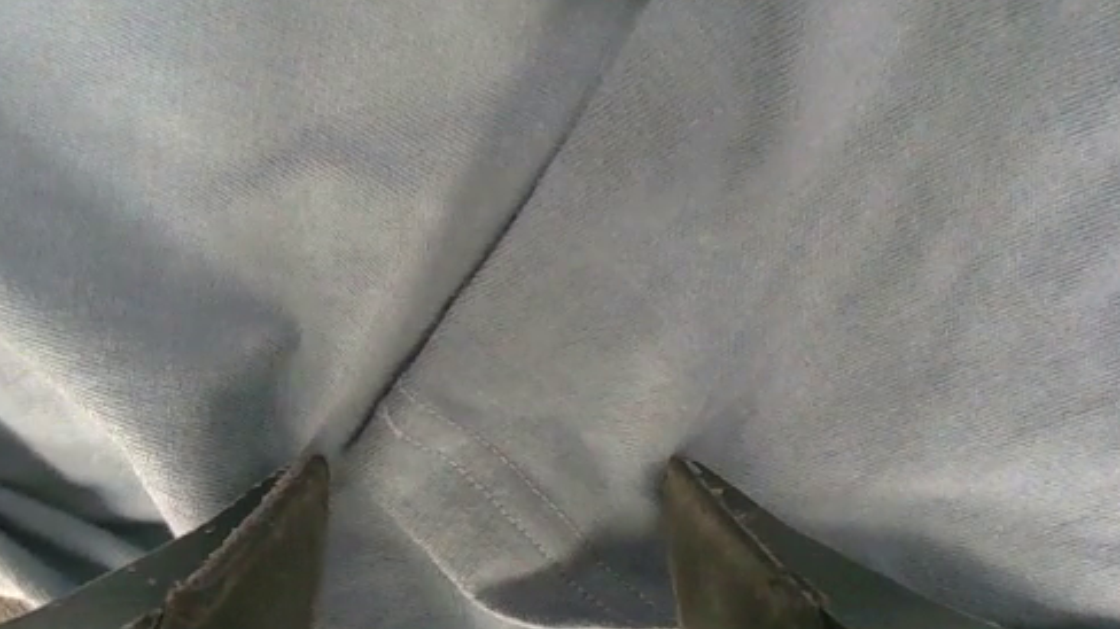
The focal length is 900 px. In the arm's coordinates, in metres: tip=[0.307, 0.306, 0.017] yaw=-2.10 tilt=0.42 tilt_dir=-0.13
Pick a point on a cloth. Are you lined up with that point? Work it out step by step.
Cloth: at (501, 154)
Spot straight below the gripper: (498, 456)
Gap right in the image ≈ 0.001 m
Gap up in the image ≈ 0.053 m
Image right, in the arm's axes = (cos(yaw), sin(yaw)) = (cos(-2.10), sin(-2.10)) = (-0.505, -0.863)
Image up, in the arm's axes = (-sin(yaw), cos(yaw)) = (0.863, -0.505)
Move = gap right * image right + gap up * image up = 0.001 * (-0.505, -0.863) + 0.053 * (0.863, -0.505) = (0.045, -0.028) m
New position = tip + move = (0.307, 0.306) + (0.045, -0.028) = (0.352, 0.278) m
Length of the move = sqrt(0.045^2 + (-0.028)^2) = 0.053 m
Lined up (within 0.02 m)? 0.053 >= 0.02, so no
